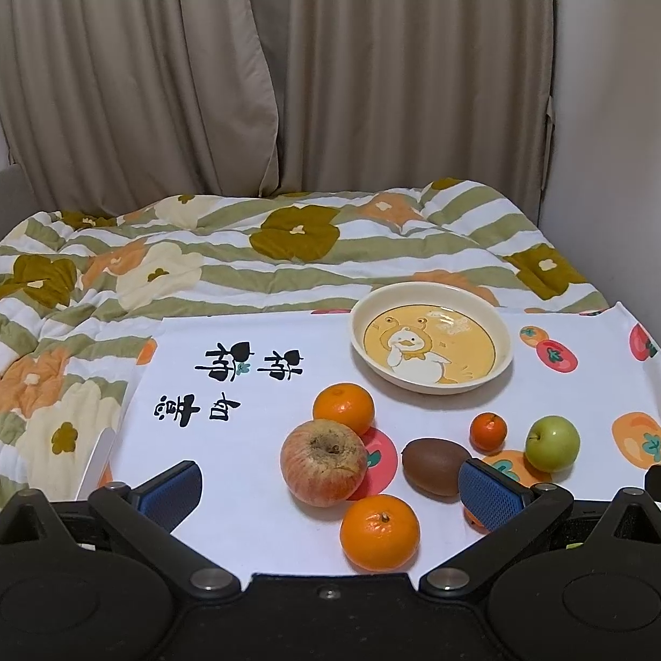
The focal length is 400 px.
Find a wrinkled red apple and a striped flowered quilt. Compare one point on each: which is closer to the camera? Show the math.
Wrinkled red apple: pixel (322, 459), depth ≈ 30.2 cm
Striped flowered quilt: pixel (83, 291), depth ≈ 96.3 cm
Comparison: 30.2 < 96.3
Closer to the camera: wrinkled red apple
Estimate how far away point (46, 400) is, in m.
0.690
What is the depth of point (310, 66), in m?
1.059
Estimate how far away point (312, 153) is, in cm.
130.2
